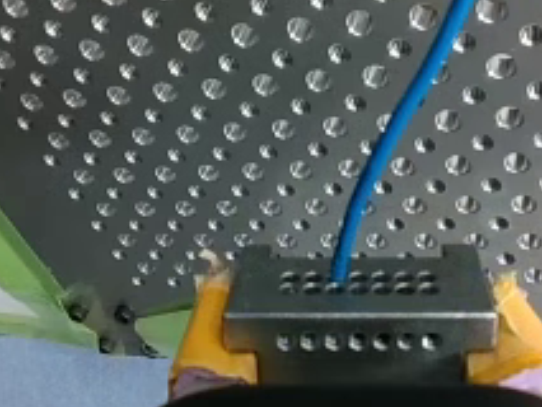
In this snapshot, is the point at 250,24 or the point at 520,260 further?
the point at 520,260

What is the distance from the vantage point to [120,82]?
28.5cm

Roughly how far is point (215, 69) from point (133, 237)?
122mm

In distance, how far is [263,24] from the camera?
9.66 inches

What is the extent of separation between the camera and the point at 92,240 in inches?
14.55

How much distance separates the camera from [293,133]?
27.8cm

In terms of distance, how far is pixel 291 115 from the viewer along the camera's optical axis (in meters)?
0.271

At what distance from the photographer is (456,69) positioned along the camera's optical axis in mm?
235

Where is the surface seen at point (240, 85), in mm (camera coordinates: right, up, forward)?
(-10, 41, 267)

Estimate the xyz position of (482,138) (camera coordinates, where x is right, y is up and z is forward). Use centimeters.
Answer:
(7.2, 2.2, 25.6)

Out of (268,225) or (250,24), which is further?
(268,225)

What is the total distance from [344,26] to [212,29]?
4.5 centimetres

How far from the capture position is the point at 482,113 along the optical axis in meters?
0.244

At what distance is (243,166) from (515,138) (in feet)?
0.345

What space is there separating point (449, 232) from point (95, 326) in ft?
0.727

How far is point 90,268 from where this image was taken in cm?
38.8

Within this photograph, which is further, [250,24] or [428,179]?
[428,179]

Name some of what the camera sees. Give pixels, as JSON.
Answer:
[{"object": "blue cable", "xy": [395, 128]}]
